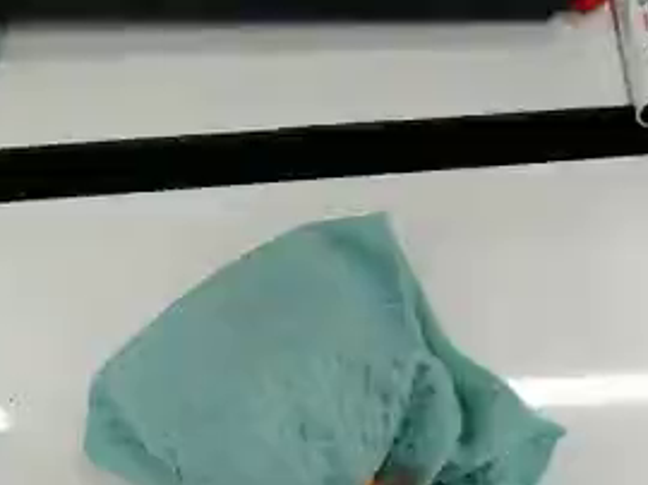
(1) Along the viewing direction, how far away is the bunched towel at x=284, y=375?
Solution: about 11.3 cm
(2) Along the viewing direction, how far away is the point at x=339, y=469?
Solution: about 10.7 cm
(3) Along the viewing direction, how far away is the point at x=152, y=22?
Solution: about 33.2 cm
